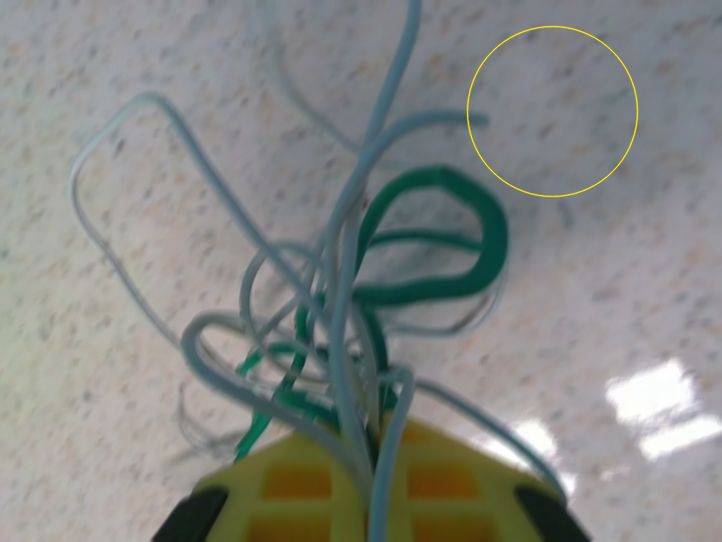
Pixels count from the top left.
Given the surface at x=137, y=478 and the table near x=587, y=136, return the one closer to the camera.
table near x=587, y=136

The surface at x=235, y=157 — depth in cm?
14.7

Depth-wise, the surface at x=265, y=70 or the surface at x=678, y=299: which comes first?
surface at x=678, y=299

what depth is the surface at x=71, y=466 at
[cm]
18.8

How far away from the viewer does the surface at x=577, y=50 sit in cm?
11.7

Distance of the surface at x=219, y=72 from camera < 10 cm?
No.

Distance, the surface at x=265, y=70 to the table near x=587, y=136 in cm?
9.8

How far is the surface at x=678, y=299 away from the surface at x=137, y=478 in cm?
20.4

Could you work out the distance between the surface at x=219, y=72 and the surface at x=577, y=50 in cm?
10.8

